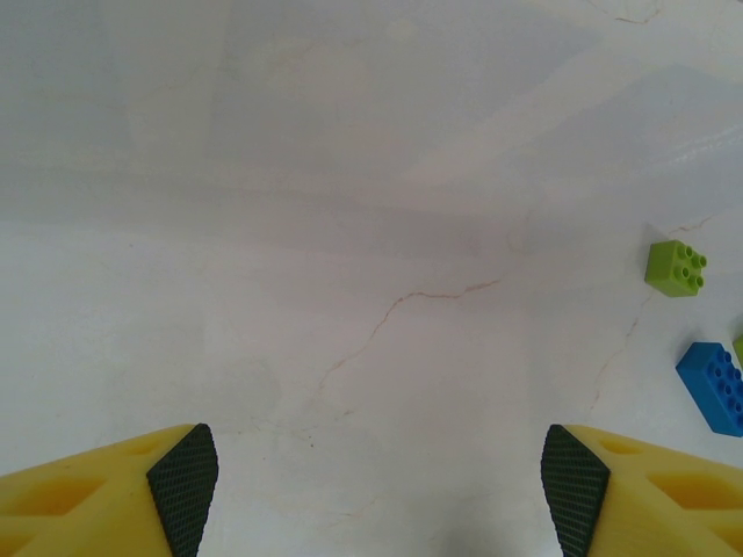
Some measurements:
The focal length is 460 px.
### Holding the small lime brick near (x=677, y=267) still, which way must the gripper be shifted, right or left as the camera sees it, to end up at the small lime brick near (x=677, y=267)?
Right.

### If pixels are streamed from the bottom row upward, does the blue block near (x=711, y=388) arrive before the small lime brick near (x=677, y=267)?
Yes.

### If the gripper moved sideways into the blue block near (x=711, y=388), which side of the gripper, right or left, would lead into the contact, as the camera sees it?
Right.

